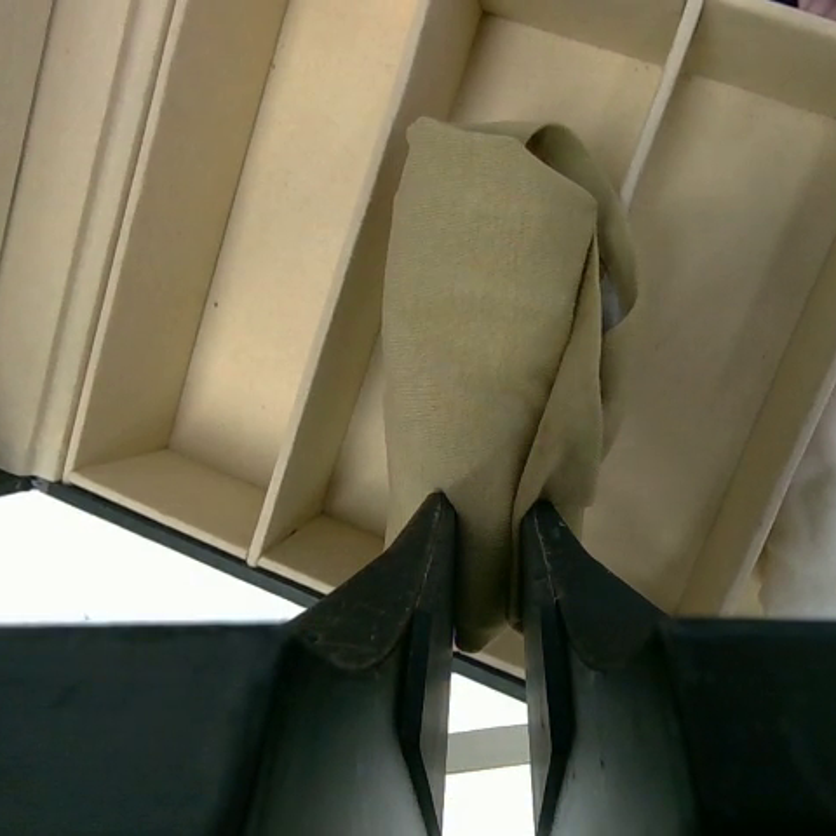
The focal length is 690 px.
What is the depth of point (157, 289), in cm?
19.4
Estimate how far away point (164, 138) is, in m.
0.175
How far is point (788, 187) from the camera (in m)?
0.185
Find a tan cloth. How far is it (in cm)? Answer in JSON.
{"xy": [509, 222], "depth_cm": 13.2}
